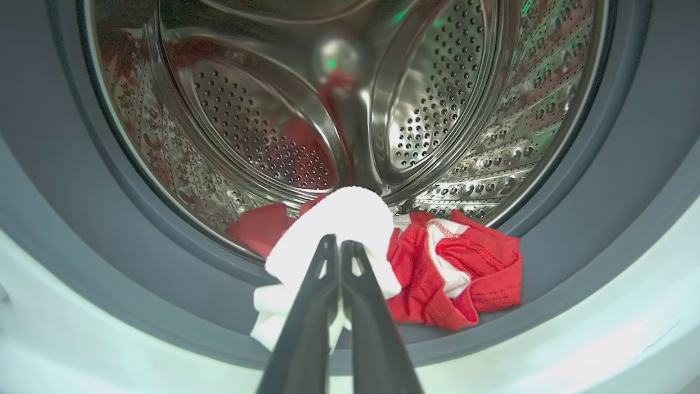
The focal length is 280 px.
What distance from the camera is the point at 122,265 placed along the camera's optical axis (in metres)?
0.116

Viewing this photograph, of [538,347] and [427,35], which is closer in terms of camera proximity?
[538,347]

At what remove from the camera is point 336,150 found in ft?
1.434

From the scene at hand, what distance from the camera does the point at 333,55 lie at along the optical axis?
14.06 inches

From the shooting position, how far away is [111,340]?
0.417ft

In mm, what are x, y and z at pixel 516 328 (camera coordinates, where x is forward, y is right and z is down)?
(162, 98, 78)

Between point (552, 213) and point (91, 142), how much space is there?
254mm

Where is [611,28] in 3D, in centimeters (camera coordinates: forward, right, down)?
(13.9, 14.1, -9.1)

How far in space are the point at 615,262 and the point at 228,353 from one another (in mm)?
209

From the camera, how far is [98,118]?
12.7 centimetres

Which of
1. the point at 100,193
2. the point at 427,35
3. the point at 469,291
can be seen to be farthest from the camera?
the point at 427,35

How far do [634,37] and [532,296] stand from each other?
145 millimetres

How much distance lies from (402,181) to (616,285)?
308 millimetres

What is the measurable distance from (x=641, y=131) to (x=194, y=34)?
1.358 ft

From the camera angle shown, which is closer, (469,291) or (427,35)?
(469,291)

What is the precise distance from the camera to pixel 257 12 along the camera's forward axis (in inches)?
12.51

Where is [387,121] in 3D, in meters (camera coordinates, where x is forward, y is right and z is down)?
(0.407, 0.055, -0.110)

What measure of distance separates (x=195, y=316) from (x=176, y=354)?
2.4cm

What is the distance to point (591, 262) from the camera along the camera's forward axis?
144mm

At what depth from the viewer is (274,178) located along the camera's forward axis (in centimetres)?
43.3

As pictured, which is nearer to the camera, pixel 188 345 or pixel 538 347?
pixel 188 345

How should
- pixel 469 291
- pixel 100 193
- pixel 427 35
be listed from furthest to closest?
pixel 427 35
pixel 469 291
pixel 100 193

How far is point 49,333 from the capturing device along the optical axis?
0.390 ft
